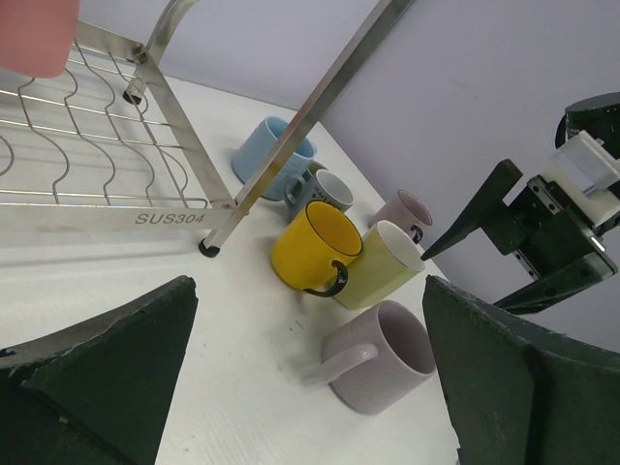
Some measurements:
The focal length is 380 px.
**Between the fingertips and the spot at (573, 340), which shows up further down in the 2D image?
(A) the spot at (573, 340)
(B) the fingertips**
(A) the spot at (573, 340)

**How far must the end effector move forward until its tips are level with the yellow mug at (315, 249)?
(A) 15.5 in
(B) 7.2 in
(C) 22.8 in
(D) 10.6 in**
(B) 7.2 in

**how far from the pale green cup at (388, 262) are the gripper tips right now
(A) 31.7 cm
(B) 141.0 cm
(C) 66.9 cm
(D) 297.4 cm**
(A) 31.7 cm

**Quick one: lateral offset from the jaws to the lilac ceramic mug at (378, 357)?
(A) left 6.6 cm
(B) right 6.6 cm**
(B) right 6.6 cm

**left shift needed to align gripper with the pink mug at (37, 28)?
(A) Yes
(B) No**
(A) Yes

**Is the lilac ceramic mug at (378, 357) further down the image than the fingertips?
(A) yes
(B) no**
(A) yes

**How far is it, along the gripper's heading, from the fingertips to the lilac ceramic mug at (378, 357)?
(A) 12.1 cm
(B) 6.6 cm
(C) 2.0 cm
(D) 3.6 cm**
(B) 6.6 cm

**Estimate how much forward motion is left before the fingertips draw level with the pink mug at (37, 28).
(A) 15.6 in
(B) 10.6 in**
(B) 10.6 in

